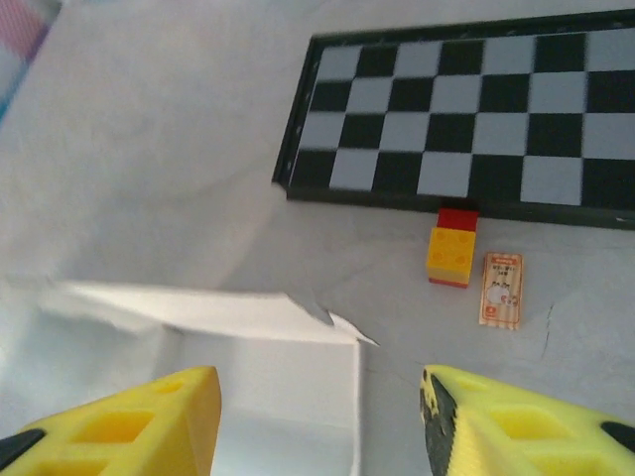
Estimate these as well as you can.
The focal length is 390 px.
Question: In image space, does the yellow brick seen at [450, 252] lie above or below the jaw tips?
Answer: Above.

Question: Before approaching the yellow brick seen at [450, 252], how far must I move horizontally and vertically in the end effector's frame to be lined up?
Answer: Right 99 millimeters, down 63 millimeters.

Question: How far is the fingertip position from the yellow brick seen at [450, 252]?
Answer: 219 millimeters.

